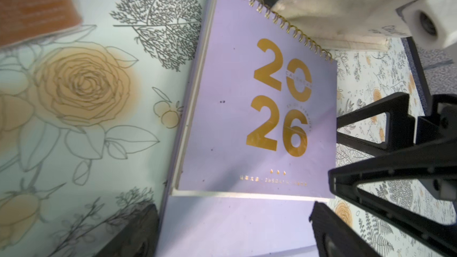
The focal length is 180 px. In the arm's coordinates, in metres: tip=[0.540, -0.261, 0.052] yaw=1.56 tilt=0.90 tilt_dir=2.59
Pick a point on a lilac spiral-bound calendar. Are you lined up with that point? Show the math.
Lilac spiral-bound calendar: at (256, 147)
Spot straight below the gripper: (212, 202)
Gap right in the image ~ 0.026 m
Gap up in the image ~ 0.032 m
Image right, in the arm's axes = (cos(yaw), sin(yaw)) = (cos(1.56), sin(1.56)) = (0.011, 1.000)
Image up, in the arm's axes = (-sin(yaw), cos(yaw)) = (-1.000, 0.011)
Move = gap right * image right + gap up * image up = 0.026 * (0.011, 1.000) + 0.032 * (-1.000, 0.011) = (-0.032, 0.026) m
New position = tip + move = (0.540, -0.261) + (-0.032, 0.026) = (0.508, -0.235) m
Distance to move = sqrt((-0.032)**2 + 0.026**2) = 0.041 m
Lined up (within 0.02 m)? 0.041 >= 0.02, so no
